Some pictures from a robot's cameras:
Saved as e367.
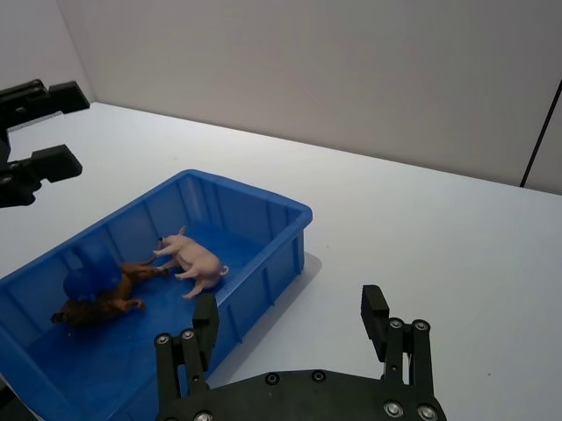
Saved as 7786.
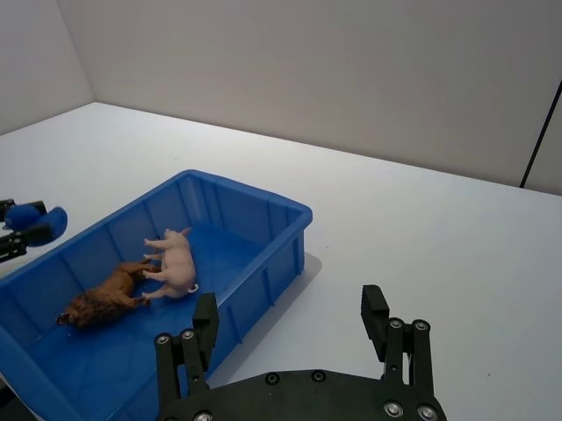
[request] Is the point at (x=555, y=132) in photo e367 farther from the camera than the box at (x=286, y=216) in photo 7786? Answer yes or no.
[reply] Yes.
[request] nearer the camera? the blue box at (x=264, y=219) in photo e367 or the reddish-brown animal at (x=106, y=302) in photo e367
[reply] The reddish-brown animal.
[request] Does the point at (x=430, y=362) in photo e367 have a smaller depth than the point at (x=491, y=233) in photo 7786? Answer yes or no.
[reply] Yes.
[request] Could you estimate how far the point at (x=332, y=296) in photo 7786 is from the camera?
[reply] Approx. 333 millimetres.
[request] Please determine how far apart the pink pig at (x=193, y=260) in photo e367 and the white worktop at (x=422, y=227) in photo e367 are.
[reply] Approx. 260 millimetres.
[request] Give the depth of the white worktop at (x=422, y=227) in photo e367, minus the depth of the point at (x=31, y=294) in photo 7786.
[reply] 105 millimetres.
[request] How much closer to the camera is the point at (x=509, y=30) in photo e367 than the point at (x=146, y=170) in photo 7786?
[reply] 194 millimetres.
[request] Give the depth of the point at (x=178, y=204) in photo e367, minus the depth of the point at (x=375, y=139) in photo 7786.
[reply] -132 millimetres.
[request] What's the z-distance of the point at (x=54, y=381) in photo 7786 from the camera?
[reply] Approx. 280 millimetres.
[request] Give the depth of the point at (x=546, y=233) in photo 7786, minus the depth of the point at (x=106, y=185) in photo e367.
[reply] -172 millimetres.
